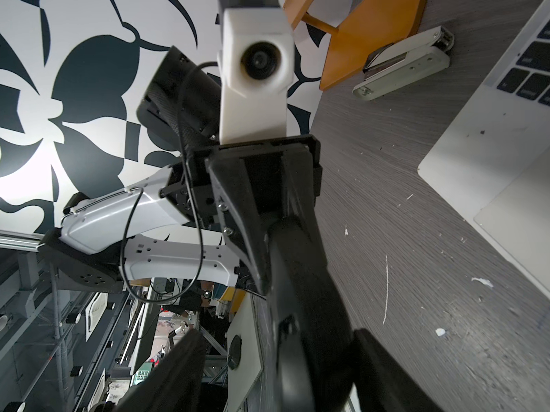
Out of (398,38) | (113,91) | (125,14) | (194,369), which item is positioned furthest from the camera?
(113,91)

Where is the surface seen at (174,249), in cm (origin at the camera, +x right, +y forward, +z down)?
(-17.8, 41.8, 7.3)

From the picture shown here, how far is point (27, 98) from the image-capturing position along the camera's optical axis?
1.783 ft

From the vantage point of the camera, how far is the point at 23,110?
1.807 feet

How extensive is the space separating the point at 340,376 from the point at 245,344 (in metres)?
0.754

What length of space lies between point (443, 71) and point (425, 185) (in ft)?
0.425

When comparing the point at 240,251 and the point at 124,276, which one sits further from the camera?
the point at 124,276

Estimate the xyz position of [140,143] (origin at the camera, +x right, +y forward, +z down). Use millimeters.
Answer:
(-358, 630, -156)

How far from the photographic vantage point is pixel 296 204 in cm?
13.9

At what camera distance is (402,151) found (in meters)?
0.306

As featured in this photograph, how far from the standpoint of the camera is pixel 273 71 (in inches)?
4.93

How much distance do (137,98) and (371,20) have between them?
0.549 meters

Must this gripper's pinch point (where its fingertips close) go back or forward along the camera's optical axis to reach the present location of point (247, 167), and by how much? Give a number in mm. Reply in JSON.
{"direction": "forward", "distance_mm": 61}

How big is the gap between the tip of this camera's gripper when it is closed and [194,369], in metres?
0.034

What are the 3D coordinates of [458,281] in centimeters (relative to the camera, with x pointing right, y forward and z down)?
(17.1, 20.9, 6.6)

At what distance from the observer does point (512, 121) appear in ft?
0.627

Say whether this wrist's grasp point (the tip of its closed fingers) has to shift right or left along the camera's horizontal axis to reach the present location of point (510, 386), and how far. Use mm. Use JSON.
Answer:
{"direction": "right", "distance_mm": 169}

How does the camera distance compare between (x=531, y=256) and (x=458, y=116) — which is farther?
(x=458, y=116)

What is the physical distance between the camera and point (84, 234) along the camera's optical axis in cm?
33.6

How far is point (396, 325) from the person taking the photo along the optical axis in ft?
0.858

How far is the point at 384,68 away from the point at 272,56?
29.1cm

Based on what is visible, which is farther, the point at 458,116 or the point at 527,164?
the point at 458,116

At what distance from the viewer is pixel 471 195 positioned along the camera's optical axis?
0.686 ft

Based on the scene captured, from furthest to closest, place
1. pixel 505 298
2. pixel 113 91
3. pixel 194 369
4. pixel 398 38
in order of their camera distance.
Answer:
1. pixel 113 91
2. pixel 398 38
3. pixel 505 298
4. pixel 194 369

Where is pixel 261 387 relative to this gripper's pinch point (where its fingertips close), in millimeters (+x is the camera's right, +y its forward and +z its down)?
(-36, 490, 381)

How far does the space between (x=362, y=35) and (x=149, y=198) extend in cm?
46.5

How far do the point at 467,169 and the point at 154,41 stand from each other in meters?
0.655
